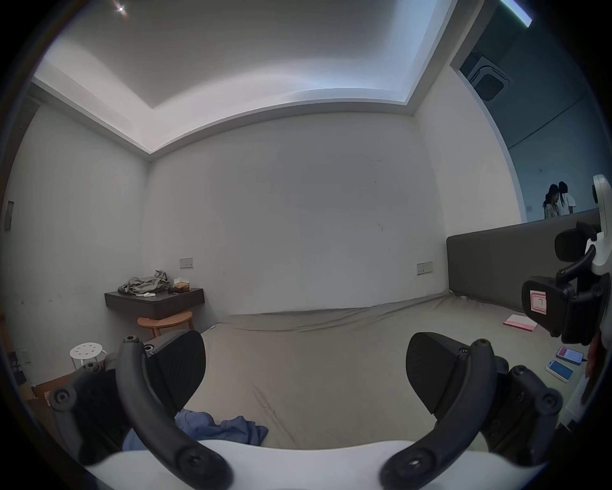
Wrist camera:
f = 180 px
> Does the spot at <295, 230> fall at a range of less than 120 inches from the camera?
Yep.
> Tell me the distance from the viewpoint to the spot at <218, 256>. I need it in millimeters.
Approx. 1496 millimeters.
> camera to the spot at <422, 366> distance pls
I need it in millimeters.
Approx. 64 millimeters.
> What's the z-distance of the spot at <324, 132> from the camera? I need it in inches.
Approx. 58.7 inches.
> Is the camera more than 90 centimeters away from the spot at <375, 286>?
Yep.
